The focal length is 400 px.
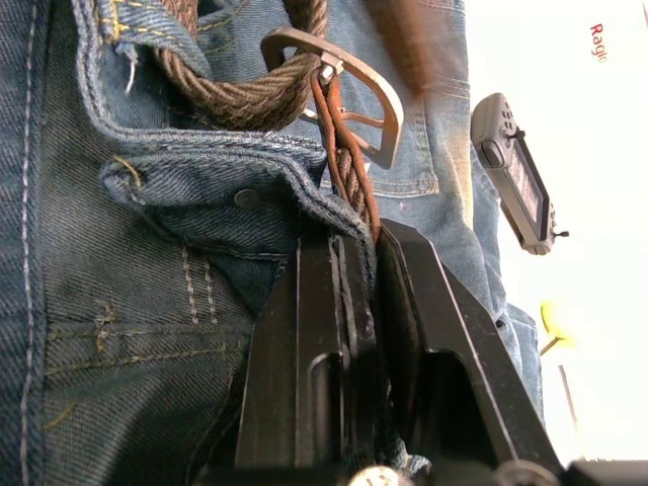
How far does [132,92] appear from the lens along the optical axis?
0.085m

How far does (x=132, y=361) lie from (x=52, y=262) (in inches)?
1.05

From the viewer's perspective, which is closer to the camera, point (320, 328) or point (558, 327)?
point (320, 328)

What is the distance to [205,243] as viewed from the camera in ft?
0.313

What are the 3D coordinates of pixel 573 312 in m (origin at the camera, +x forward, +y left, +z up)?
(0.523, -0.332, -0.100)

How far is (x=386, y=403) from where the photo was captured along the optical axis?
0.219 ft

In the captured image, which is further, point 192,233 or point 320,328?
point 192,233

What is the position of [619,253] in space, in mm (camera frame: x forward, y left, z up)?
(533, -400, -23)

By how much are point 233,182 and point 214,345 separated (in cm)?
4.6

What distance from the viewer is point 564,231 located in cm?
57.7

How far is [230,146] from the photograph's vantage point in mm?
73

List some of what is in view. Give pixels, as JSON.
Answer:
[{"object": "small silver-grey metal buckle", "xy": [349, 85]}]

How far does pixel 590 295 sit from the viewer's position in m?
0.547

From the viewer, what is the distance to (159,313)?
0.311ft

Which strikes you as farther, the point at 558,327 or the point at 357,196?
the point at 558,327

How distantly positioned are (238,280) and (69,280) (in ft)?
0.125

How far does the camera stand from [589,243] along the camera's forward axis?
0.555 metres

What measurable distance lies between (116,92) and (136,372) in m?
0.060
